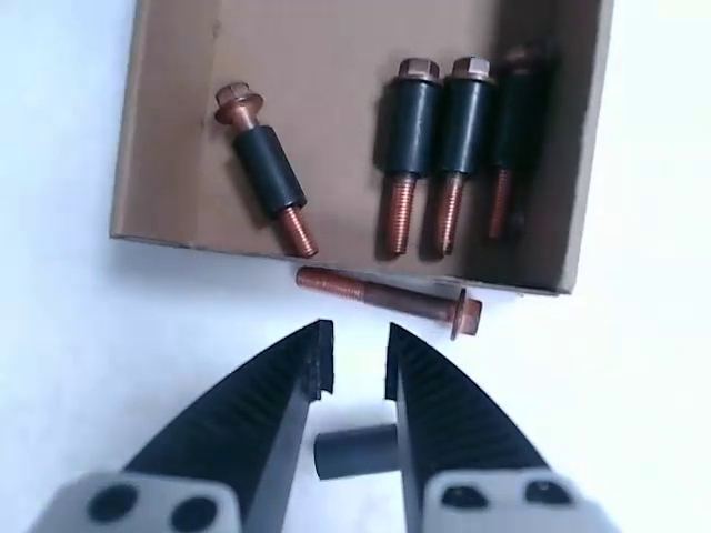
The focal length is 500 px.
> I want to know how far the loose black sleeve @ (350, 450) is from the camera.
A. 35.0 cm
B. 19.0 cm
B. 19.0 cm
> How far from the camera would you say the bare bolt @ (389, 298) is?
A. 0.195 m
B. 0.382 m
A. 0.195 m
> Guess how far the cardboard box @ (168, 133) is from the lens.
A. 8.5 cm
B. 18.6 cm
B. 18.6 cm
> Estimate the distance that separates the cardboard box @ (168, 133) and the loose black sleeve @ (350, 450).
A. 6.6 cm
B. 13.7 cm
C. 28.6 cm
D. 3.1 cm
B. 13.7 cm
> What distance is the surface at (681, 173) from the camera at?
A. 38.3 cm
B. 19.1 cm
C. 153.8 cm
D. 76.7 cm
B. 19.1 cm
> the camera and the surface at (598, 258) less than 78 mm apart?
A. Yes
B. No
B. No
